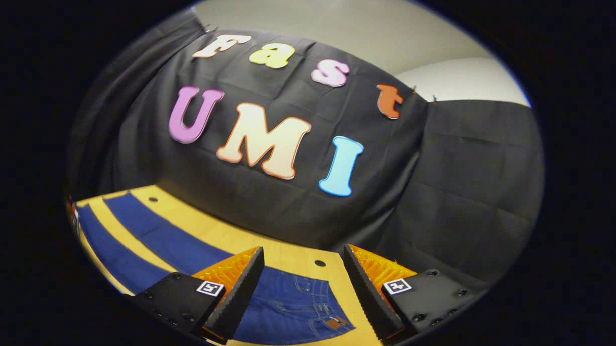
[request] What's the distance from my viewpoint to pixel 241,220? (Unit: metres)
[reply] The camera is 0.711 metres from pixel 241,220.
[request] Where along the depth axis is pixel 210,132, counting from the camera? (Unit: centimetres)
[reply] Pixel 210,132 sits about 62.4 centimetres away.
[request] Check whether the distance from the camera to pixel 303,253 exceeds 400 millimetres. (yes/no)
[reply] Yes.
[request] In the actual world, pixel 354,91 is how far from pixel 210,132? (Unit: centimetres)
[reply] About 78.9 centimetres.
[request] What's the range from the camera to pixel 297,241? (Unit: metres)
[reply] Approximately 0.759 metres.
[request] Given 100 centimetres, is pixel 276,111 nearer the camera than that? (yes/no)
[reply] Yes.
